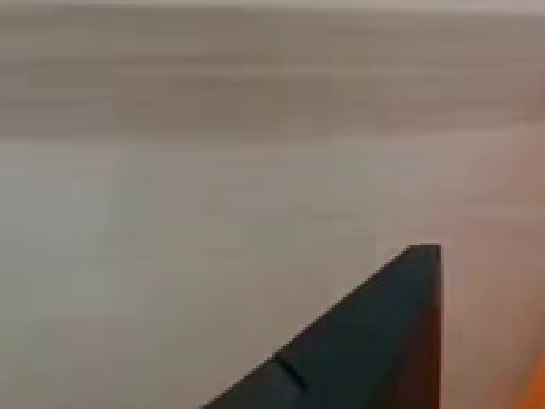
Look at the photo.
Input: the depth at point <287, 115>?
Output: 13.7 centimetres
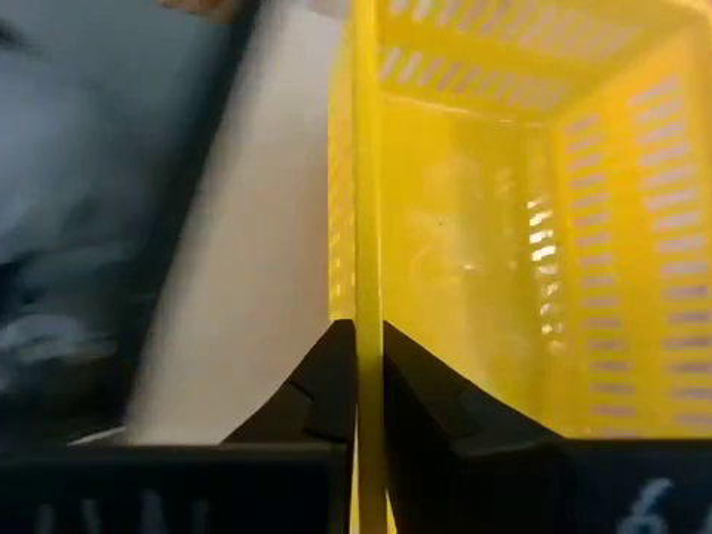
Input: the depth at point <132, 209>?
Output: 16.1 centimetres
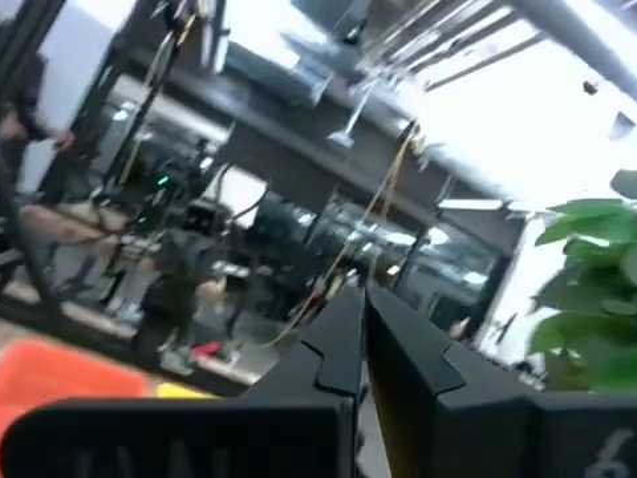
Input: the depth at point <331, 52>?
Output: 372.1 centimetres
